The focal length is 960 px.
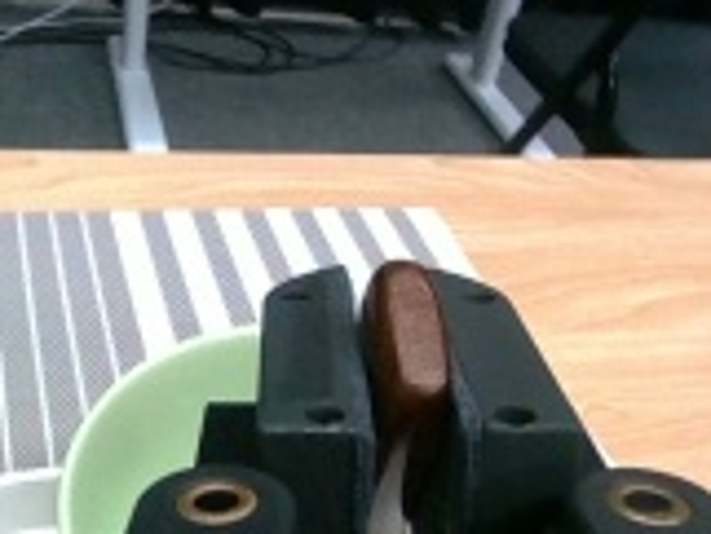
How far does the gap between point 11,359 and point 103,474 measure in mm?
121

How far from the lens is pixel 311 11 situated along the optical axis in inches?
88.99

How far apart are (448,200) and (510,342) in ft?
1.260

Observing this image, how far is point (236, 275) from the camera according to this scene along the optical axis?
387 mm

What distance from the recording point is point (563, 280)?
435mm

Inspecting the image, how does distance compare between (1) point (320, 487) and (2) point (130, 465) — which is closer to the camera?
(1) point (320, 487)

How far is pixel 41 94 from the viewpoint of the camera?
1776 mm

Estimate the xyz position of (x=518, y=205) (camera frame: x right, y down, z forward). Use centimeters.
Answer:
(8.0, -3.0, 48.6)

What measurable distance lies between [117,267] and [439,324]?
0.298 metres

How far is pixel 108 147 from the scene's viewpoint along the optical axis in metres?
1.662

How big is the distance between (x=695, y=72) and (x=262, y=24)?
1265 millimetres

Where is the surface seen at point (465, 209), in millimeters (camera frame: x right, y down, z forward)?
(52, -27, 470)

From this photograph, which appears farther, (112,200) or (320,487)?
(112,200)

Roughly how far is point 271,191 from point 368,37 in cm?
192.8

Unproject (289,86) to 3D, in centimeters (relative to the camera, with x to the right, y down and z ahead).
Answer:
(-14.0, -37.1, 200.2)

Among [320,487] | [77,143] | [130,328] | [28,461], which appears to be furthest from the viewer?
[77,143]

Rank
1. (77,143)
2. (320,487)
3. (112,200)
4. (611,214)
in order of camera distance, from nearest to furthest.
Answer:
(320,487) → (112,200) → (611,214) → (77,143)

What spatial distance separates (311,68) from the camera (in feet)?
6.867

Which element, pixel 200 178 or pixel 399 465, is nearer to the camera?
pixel 399 465

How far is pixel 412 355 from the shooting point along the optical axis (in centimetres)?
9.0

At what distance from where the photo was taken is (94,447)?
21.1 cm

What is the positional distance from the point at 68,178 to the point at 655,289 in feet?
0.884

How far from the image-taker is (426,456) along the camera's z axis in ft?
0.290
